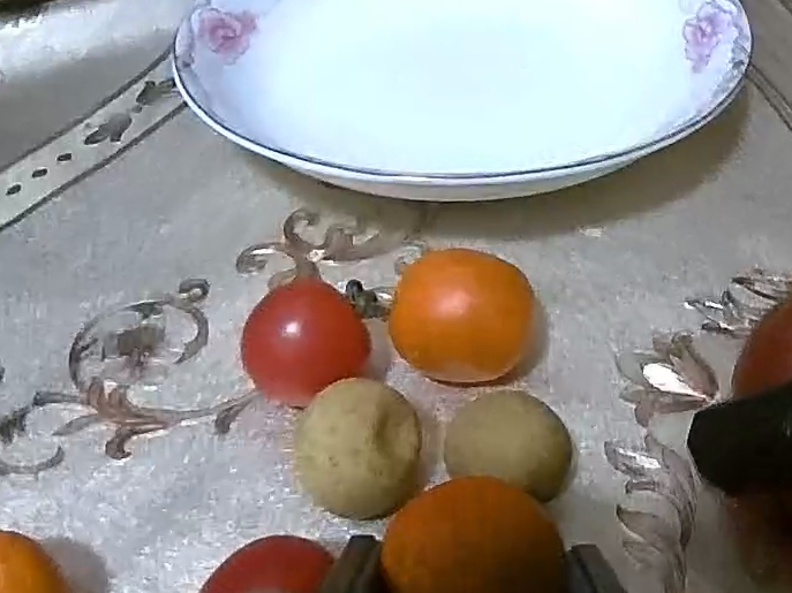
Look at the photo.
| the orange seen at (464, 309) measured width | 32mm |
| the orange seen at (464, 309)–the small red tomato seen at (303, 335) distance | 36mm |
| the orange seen at (464, 309)/the white flowered plate farther from lens | The white flowered plate |
